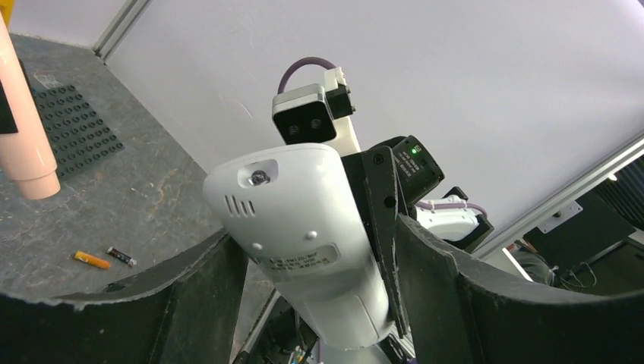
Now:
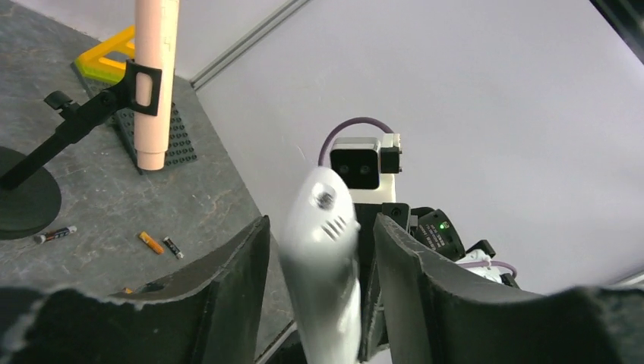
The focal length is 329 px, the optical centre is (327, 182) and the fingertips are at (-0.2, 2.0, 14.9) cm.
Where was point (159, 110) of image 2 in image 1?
[20, 125]
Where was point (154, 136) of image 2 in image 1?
[28, 158]
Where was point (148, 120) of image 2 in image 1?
[9, 140]
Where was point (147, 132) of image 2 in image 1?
[17, 155]
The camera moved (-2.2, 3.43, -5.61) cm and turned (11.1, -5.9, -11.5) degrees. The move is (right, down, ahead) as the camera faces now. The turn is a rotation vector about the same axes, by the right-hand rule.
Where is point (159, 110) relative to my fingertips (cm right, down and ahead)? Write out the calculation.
Match in image 1: (20, 125)
Lens distortion: small
With the camera's turn undone = (20, 125) rotated by (-11.1, 5.9, 11.5) degrees = (95, 141)
Shift in x = 95 - 159 = -64 px
Pixels from centre = 95 - 327 = -232 px
Depth = (focal length * move right - pixels from centre * move ahead) / shift = (329 * (-2.2) - (-232) * (-5.61)) / (-64) = (-723.8 - 1301.52) / (-64) = -2025.32 / (-64) = 31.6 cm
Right of the camera = (x - centre x) * depth / focal length = (159 - 327) * 31.6 / 329 = -16.1 cm
Down from the camera = (y - centre y) * depth / focal length = (110 - 182) * 31.6 / 329 = -6.9 cm
Offset = (right, down, depth) - fingertips = (-16.1, -6.9, 31.6) - (-0.2, 2.0, 14.9) = (-15.9, -8.9, 16.7) cm
Would the fingertips close on that exact spot? no
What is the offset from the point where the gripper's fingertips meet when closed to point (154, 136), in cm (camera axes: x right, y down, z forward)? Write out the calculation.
Match in image 1: (28, 158)
Lens distortion: small
With the camera's turn undone = (28, 158) rotated by (-11.1, 5.9, 11.5) degrees = (91, 170)
Shift in x = 91 - 154 = -63 px
Pixels from centre = 91 - 327 = -236 px
Depth = (focal length * move right - pixels from centre * move ahead) / shift = (329 * (-2.2) - (-236) * (-5.61)) / (-63) = (-723.8 - 1323.96) / (-63) = -2047.76 / (-63) = 32.5 cm
Right of the camera ≈ -17.3 cm
Down from the camera ≈ -4.5 cm
Offset = (right, down, depth) - fingertips = (-17.3, -4.5, 32.5) - (-0.2, 2.0, 14.9) = (-17.1, -6.5, 17.6) cm
Would the fingertips close on that exact spot? no
